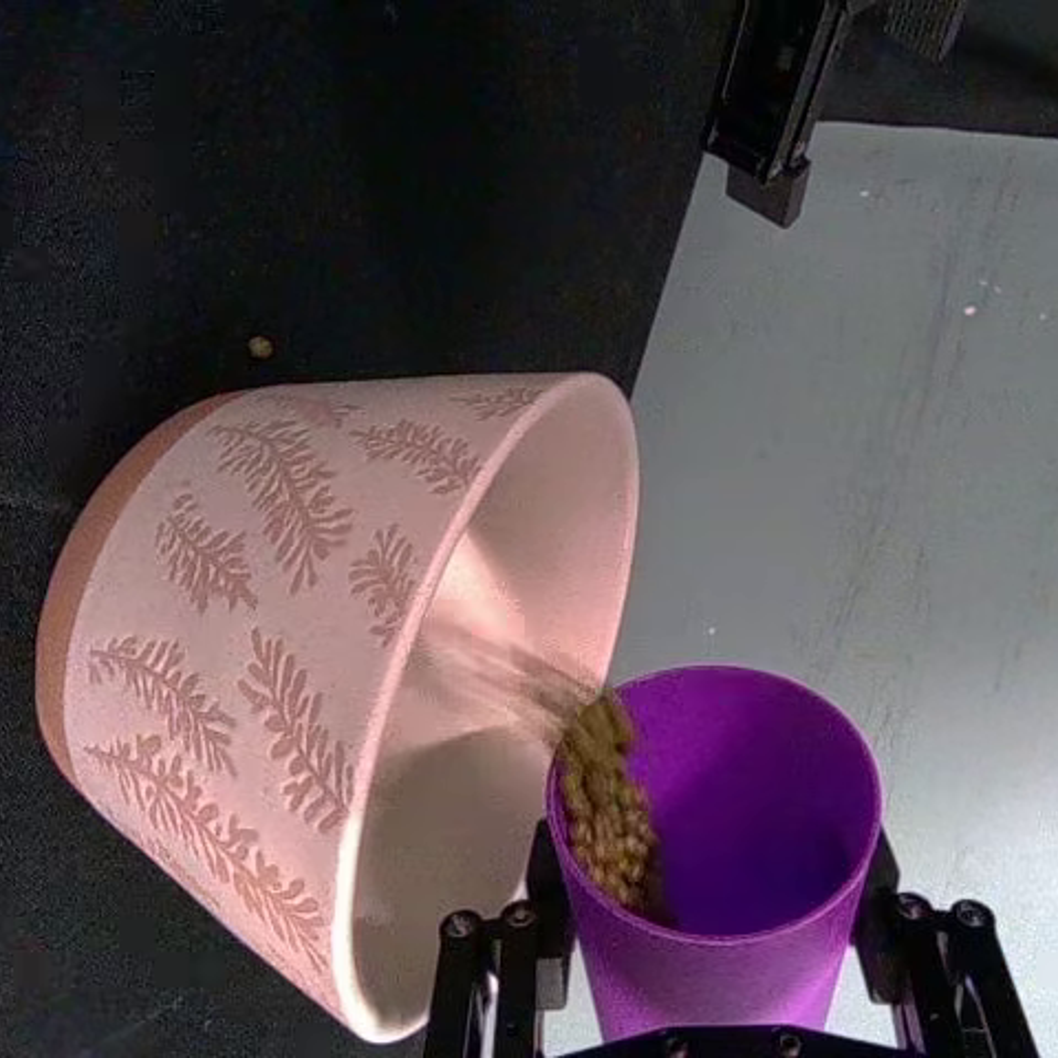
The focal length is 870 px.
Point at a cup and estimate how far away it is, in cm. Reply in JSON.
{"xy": [287, 585], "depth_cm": 12.9}
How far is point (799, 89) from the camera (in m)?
0.178
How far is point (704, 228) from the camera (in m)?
0.796
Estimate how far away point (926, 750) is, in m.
0.700
